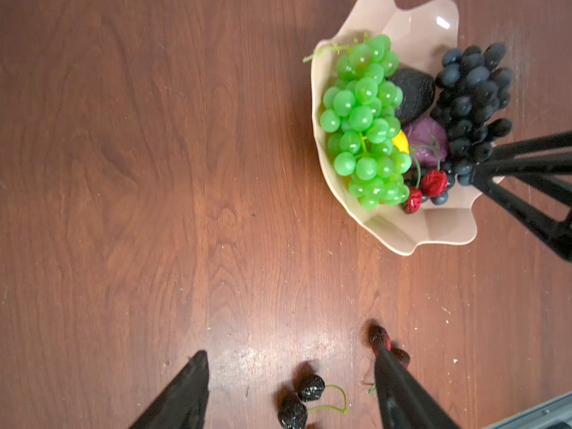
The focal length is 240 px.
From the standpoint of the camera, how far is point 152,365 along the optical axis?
0.22 meters

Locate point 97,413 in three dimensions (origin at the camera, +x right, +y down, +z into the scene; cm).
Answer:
(-15.9, 15.7, 20.3)

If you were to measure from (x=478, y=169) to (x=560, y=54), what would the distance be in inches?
18.81

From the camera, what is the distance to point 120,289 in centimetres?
21.1

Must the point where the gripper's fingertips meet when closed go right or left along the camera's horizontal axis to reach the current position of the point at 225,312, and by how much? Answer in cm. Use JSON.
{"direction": "left", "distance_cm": 6.2}

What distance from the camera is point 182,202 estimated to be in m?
0.23

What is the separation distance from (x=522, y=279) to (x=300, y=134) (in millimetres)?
434

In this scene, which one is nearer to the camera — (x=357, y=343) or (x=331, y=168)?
(x=331, y=168)

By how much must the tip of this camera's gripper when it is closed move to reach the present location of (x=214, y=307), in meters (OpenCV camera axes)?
(-0.072, 0.031, 0.141)

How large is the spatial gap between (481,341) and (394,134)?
1.128ft

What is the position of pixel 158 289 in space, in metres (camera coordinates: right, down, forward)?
(-0.115, 0.063, 0.220)

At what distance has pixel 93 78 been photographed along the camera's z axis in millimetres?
210

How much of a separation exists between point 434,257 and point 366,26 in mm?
273

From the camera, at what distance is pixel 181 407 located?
7.0cm

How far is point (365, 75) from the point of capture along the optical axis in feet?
0.68

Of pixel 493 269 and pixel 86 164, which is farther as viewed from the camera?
pixel 493 269

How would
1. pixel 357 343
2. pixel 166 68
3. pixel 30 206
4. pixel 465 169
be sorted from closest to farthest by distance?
pixel 30 206 < pixel 166 68 < pixel 465 169 < pixel 357 343

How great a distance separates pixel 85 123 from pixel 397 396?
0.27 m

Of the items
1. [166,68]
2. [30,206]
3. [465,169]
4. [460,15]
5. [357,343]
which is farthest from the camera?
[460,15]

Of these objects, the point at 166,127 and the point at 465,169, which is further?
the point at 465,169

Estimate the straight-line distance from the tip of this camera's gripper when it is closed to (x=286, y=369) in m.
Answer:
0.19

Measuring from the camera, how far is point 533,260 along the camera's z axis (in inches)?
15.41

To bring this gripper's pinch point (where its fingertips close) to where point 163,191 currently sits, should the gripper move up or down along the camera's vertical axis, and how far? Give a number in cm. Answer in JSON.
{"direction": "up", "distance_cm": 7.2}

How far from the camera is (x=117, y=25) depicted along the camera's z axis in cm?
21.7

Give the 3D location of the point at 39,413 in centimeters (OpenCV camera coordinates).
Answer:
(-19.5, 14.7, 19.2)

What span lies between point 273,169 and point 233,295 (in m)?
0.13

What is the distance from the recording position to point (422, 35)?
26.7 cm
